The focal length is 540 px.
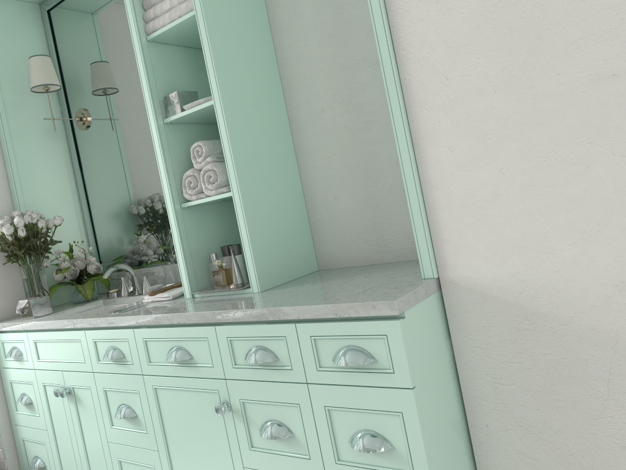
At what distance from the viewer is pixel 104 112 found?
353 centimetres

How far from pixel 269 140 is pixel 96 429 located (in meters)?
1.70

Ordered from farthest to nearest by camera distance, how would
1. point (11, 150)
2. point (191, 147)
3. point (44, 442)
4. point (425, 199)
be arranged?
1. point (11, 150)
2. point (44, 442)
3. point (191, 147)
4. point (425, 199)

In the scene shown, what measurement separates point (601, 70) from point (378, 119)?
102 cm

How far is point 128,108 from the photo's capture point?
11.1 feet

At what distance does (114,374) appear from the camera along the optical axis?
2558 mm

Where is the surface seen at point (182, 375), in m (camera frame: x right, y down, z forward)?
(-0.54, 0.68, 2.26)

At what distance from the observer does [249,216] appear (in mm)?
2343

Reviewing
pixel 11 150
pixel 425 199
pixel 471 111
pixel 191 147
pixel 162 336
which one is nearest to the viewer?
pixel 471 111

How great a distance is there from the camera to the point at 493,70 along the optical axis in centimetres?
166

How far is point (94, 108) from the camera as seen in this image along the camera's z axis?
3.59 metres

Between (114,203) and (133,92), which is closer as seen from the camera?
(133,92)

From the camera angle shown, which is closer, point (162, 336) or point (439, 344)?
point (439, 344)

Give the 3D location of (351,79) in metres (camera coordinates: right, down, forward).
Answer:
(0.17, -0.59, 2.43)

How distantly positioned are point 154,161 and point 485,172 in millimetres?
2194

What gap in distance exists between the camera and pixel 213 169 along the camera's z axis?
246 cm

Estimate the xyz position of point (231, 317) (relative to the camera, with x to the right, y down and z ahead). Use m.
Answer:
(-0.30, 0.39, 2.03)

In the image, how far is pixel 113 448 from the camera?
2.65 m

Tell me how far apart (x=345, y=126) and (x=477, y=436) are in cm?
138

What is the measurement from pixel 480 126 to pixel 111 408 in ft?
7.02

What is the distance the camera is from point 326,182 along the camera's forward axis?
2.58 m

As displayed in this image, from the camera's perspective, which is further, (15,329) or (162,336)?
(15,329)

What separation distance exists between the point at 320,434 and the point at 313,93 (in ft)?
4.92
